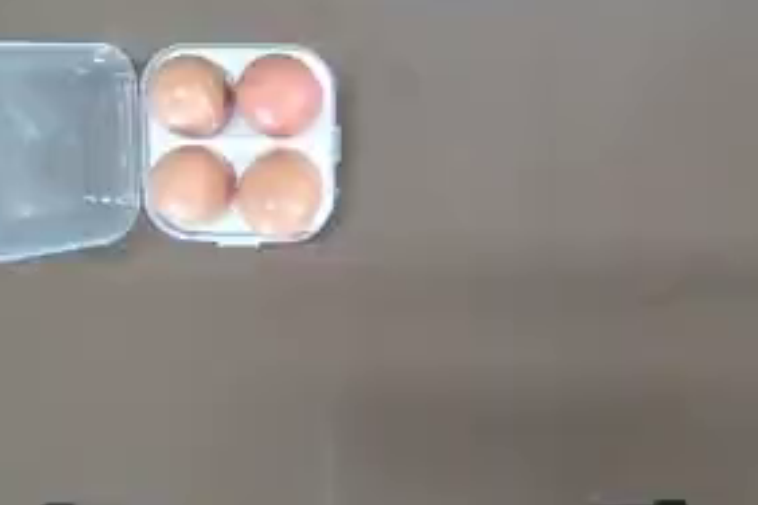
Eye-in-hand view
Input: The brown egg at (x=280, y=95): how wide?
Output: 4.2 cm
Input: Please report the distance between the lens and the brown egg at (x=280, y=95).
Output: 52.3 cm
